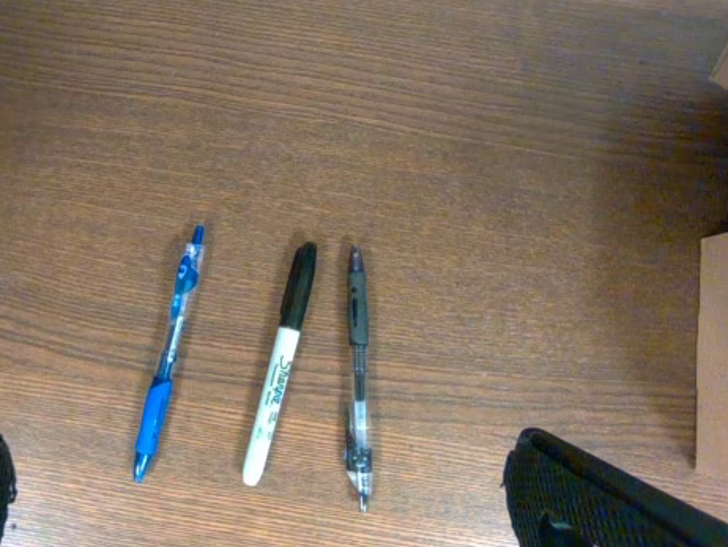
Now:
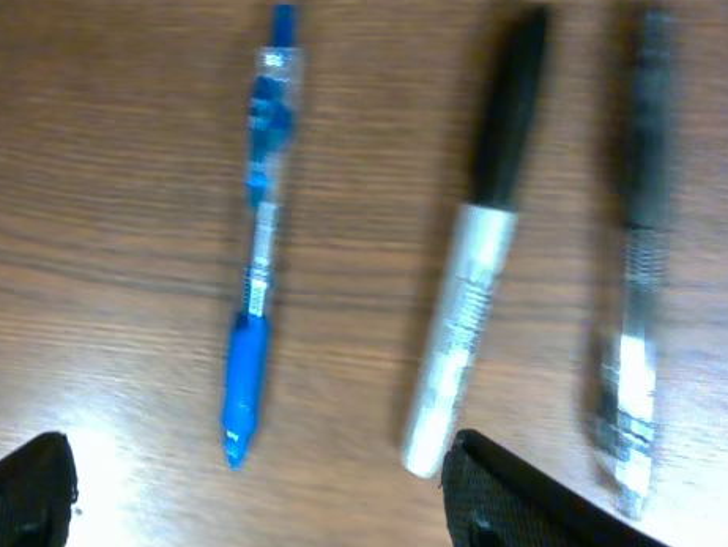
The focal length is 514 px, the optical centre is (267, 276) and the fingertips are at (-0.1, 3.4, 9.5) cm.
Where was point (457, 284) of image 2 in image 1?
[273, 367]
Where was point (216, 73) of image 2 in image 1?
[162, 251]
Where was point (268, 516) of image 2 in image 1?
[152, 525]
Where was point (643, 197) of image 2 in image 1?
[356, 330]
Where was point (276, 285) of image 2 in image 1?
[178, 365]
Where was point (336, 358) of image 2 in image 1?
[207, 411]
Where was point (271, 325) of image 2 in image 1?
[172, 389]
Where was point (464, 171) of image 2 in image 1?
[279, 312]
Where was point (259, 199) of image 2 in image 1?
[176, 315]
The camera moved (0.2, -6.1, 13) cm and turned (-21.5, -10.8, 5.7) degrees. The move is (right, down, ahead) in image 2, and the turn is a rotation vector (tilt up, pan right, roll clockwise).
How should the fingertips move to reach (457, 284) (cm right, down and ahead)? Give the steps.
Match in image 1: (273, 367)
Lens distortion: small
With the camera's turn undone = (273, 367) rotated by (21.5, 10.8, -5.7) degrees = (372, 165)
Parallax in y = 165 - 284 = -119 px
Pixels from centre = 165 - 276 = -111 px
Depth = (focal length * move down - pixels from centre * move ahead) / parallax = (514 * (-6.1) - (-111) * 13) / (-119) = (-3135.4 - (-1443)) / (-119) = -1692.4 / (-119) = 14.2 cm
Right of the camera = (x - centre x) * depth / focal length = (457 - 267) * 14.2 / 514 = 5.2 cm
Down from the camera = (y - centre y) * depth / focal length = (284 - 276) * 14.2 / 514 = 0.2 cm
From the fingertips = (right, down, depth) - fingertips = (5.2, 0.2, 14.2) - (-0.1, 3.4, 9.5) = (5.3, -3.2, 4.7) cm
Between the fingers? no
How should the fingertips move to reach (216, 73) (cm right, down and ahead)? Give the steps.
Match in image 1: (162, 251)
Lens distortion: small
With the camera's turn undone = (162, 251) rotated by (21.5, 10.8, -5.7) degrees = (244, 54)
Parallax in x = 244 - 216 = 28 px
Pixels from centre = 244 - 267 = -23 px
Depth = (focal length * move right - pixels from centre * move ahead) / parallax = (514 * 0.2 - (-23) * 13) / 28 = (102.8 - (-299)) / 28 = 401.8 / 28 = 14.3 cm
Right of the camera = (x - centre x) * depth / focal length = (216 - 267) * 14.3 / 514 = -1.4 cm
Down from the camera = (y - centre y) * depth / focal length = (73 - 276) * 14.3 / 514 = -5.6 cm
From the fingertips = (right, down, depth) - fingertips = (-1.4, -5.6, 14.3) - (-0.1, 3.4, 9.5) = (-1.3, -9.0, 4.8) cm
Between the fingers? no
